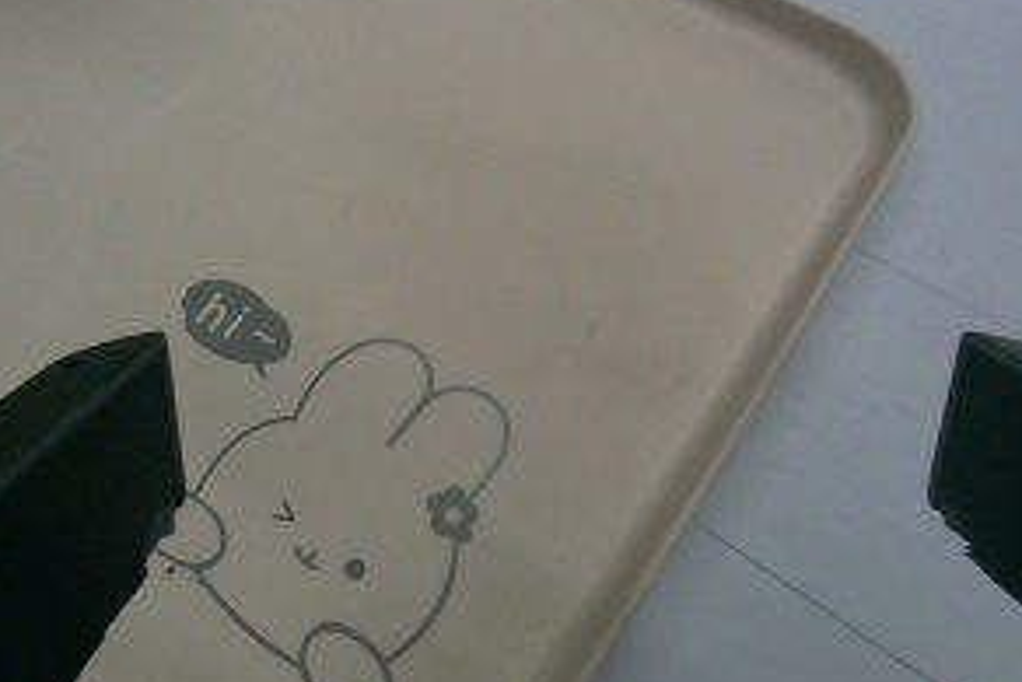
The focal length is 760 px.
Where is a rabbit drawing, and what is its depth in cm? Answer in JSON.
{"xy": [344, 536], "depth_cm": 17.0}
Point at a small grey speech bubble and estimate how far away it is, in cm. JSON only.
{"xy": [232, 323], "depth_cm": 19.5}
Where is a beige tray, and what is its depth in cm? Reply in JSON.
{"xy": [719, 85], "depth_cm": 23.6}
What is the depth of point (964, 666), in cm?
16.3
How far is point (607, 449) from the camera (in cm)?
18.2
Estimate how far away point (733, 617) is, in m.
0.166
